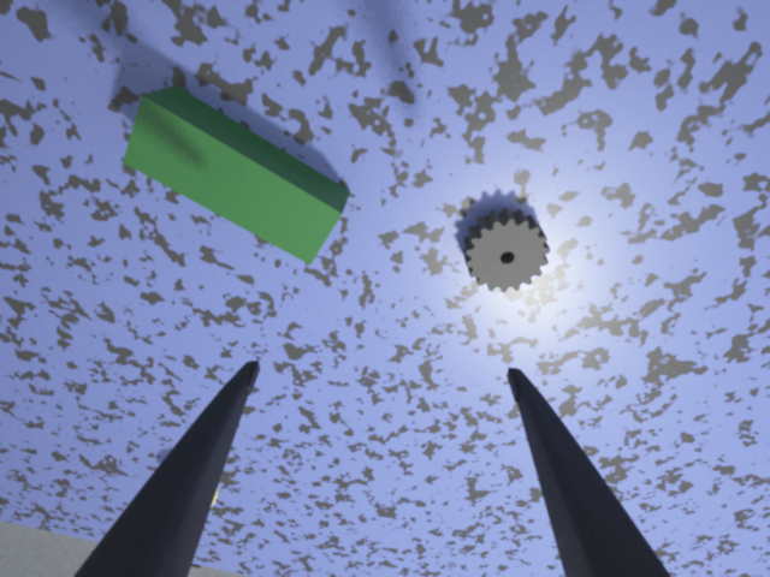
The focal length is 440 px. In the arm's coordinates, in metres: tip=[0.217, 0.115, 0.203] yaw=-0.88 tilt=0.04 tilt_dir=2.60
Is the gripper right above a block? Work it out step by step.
Block: pixel (234, 172)
Where the gripper would land: (394, 241)
Error right in the picture ≈ -0.079 m
Error up in the picture ≈ 0.051 m
Picture right, in the arm's axes = (cos(yaw), sin(yaw)) = (cos(-0.88), sin(-0.88)) = (0.637, -0.771)
Picture up, in the arm's axes = (-sin(yaw), cos(yaw)) = (0.771, 0.637)
Move = error right × picture right + error up × picture up = -0.079 × (0.637, -0.771) + 0.051 × (0.771, 0.637) = (-0.011, 0.093) m
Target = tip + move = (0.217, 0.115) + (-0.011, 0.093) = (0.206, 0.208) m
Distance to move = √((-0.011)² + 0.093²) = 0.094 m
Lined up (within 0.02 m)? 0.094 ≥ 0.02, so no
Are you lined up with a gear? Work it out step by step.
Gear: pixel (503, 239)
Where the gripper would land: (394, 241)
Error right in the picture ≈ 0.061 m
Error up in the picture ≈ 0.012 m
Picture right, in the arm's axes = (cos(yaw), sin(yaw)) = (cos(-0.88), sin(-0.88)) = (0.637, -0.771)
Picture up, in the arm's axes = (-sin(yaw), cos(yaw)) = (0.771, 0.637)
Move = error right × picture right + error up × picture up = 0.061 × (0.637, -0.771) + 0.012 × (0.771, 0.637) = (0.048, -0.039) m
Target = tip + move = (0.217, 0.115) + (0.048, -0.039) = (0.265, 0.076) m
Distance to move = √(0.048² + (-0.039)²) = 0.062 m
Lined up (within 0.02 m)? 0.062 ≥ 0.02, so no
